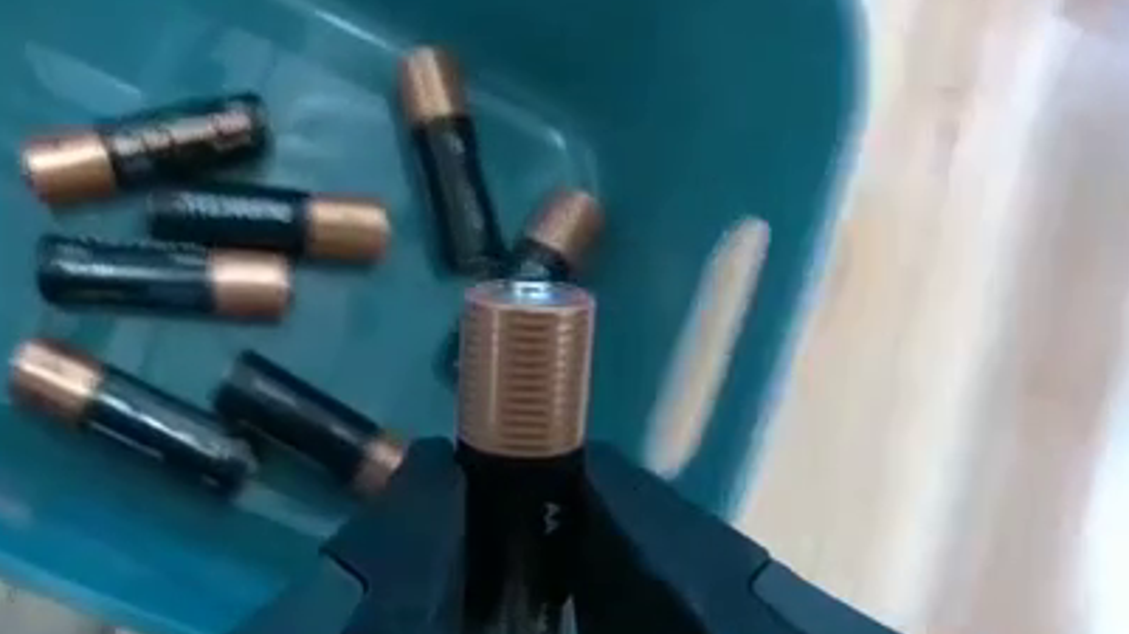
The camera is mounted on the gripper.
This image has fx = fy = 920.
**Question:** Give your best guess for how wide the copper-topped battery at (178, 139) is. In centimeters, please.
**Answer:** 1.4 centimeters

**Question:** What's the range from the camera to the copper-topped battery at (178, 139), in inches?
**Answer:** 7.4 inches

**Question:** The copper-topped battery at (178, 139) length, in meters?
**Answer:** 0.049 meters

